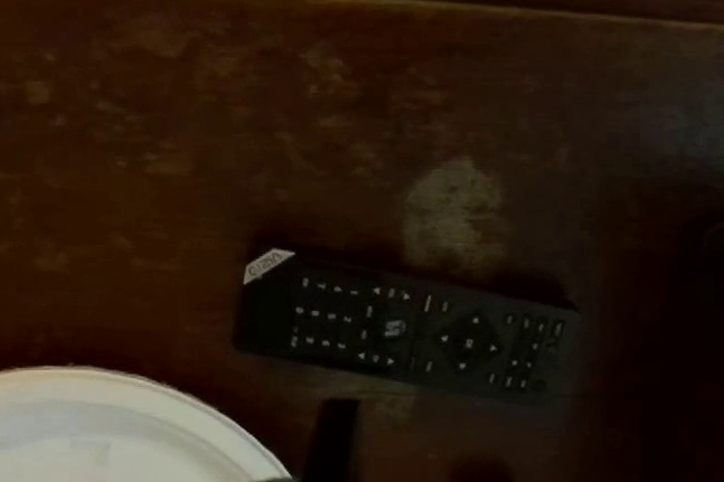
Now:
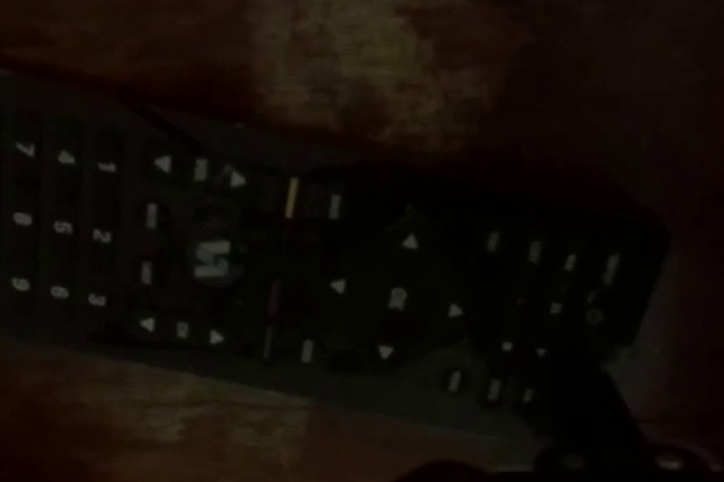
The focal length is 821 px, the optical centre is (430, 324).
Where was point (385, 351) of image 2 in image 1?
[462, 366]
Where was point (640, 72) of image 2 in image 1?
[569, 243]
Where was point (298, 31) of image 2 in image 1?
[423, 228]
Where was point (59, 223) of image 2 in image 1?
[330, 314]
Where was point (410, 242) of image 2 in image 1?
[475, 320]
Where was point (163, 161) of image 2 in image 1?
[377, 289]
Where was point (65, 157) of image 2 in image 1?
[337, 288]
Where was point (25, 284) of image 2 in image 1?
[311, 340]
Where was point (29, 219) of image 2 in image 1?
[318, 313]
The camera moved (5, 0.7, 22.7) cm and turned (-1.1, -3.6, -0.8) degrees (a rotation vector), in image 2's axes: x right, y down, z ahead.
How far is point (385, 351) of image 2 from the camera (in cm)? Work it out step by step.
In image 1: (462, 366)
Lens distortion: small
Corrected for the turn = (462, 366) rotated by (1.1, 3.6, 0.8) degrees = (513, 351)
Shift in x = 513 - 385 = 128 px
Pixels from centre = 513 - 430 = 83 px
Depth = (focal length · move right - pixels from centre · move ahead) / shift = (821 · 5 - 83 · 22.7) / 128 = (4105 - 1884.1) / 128 = 2220.9 / 128 = 17.4 cm
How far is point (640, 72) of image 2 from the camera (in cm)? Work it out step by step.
In image 1: (569, 243)
Lens distortion: small
Corrected for the turn = (569, 243) rotated by (1.1, 3.6, 0.8) degrees = (624, 228)
Shift in y = 228 - 72 = 156 px
Pixels from centre = 228 - 324 = -96 px
Depth = (focal length · move down - pixels from centre · move ahead) / shift = (821 · 0.7 - (-96) · 22.7) / 156 = (574.7 - (-2179.2)) / 156 = 2753.9 / 156 = 17.7 cm
